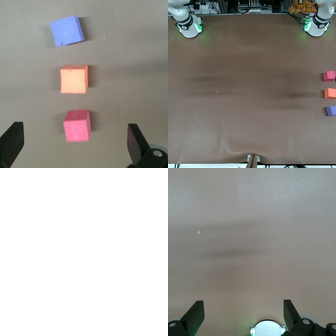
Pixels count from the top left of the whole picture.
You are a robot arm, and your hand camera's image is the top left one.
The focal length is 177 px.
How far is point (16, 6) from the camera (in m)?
0.460
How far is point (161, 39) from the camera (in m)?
0.443
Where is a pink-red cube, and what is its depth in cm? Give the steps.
Position in the image: (76, 125)
Edge pixels: (76, 110), (78, 142)
Size in the image = sqrt((78 - 76)^2 + (142 - 110)^2) = 32 px
Actual size ≈ 8.4 cm
Depth = focal length * actual size / size in the image = 177 * 8.4 / 32 = 46.5 cm
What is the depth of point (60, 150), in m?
0.538
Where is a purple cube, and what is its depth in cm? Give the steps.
Position in the image: (67, 31)
Edge pixels: (53, 35), (81, 27)
Size in the image = sqrt((81 - 53)^2 + (35 - 27)^2) = 29 px
Actual size ≈ 6.8 cm
Depth = focal length * actual size / size in the image = 177 * 6.8 / 29 = 41.5 cm
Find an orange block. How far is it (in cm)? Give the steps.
Position in the image: (74, 79)
Edge pixels: (60, 79), (88, 79)
Size in the image = 88 - 60 = 28 px
Actual size ≈ 6.7 cm
Depth = focal length * actual size / size in the image = 177 * 6.7 / 28 = 42.4 cm
